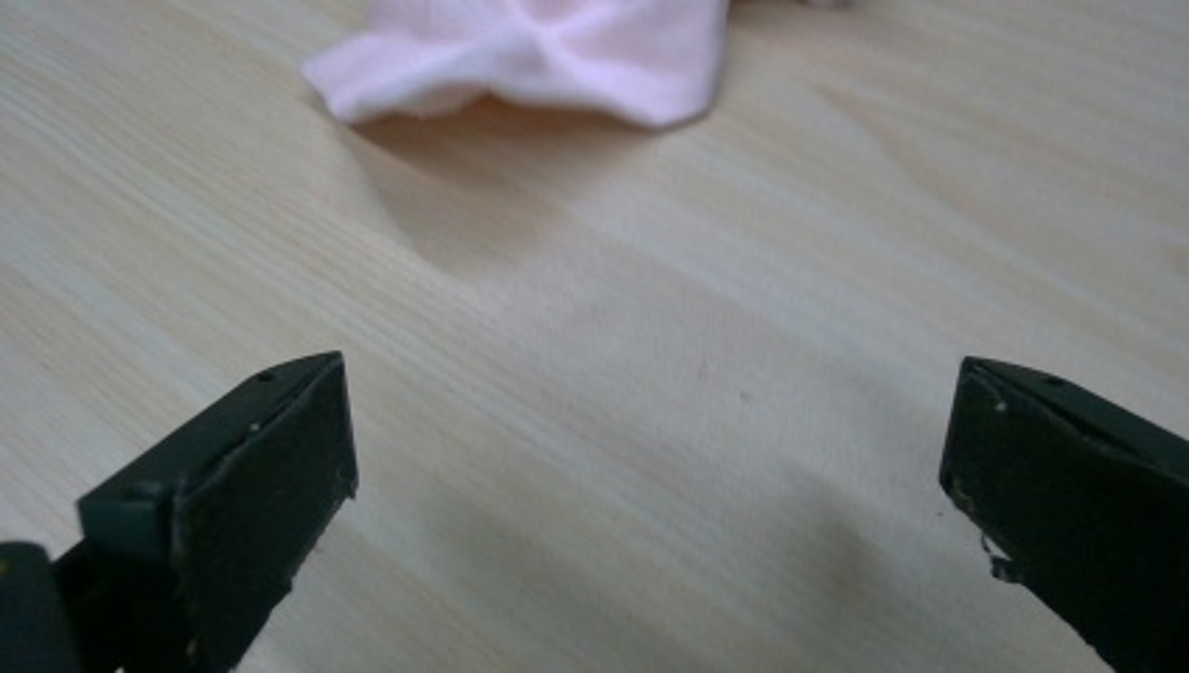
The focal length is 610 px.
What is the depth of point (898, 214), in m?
0.15
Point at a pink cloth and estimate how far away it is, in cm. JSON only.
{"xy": [621, 57], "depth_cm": 16.8}
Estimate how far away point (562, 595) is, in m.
0.11
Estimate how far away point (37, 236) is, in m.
0.15
